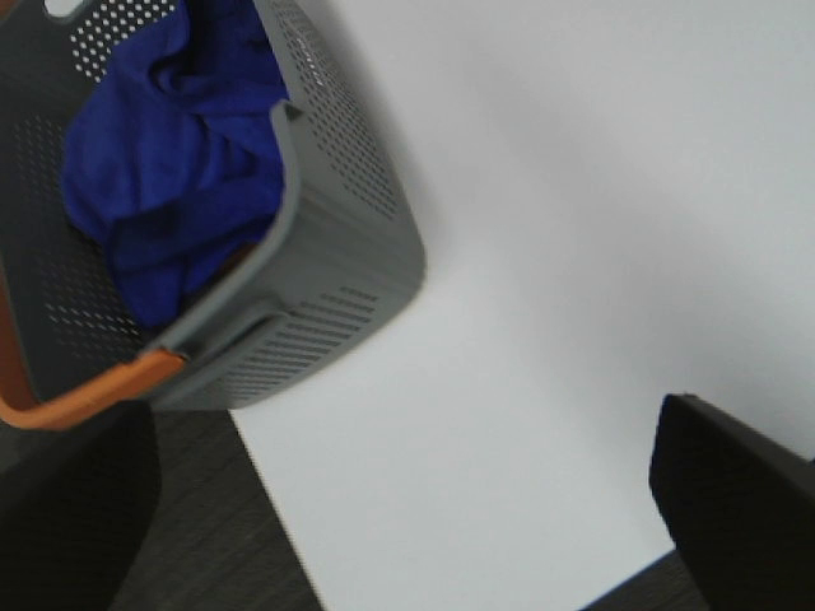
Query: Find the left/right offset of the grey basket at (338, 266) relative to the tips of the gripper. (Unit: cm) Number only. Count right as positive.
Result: -3.6
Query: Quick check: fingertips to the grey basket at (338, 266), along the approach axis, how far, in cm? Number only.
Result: 25.3
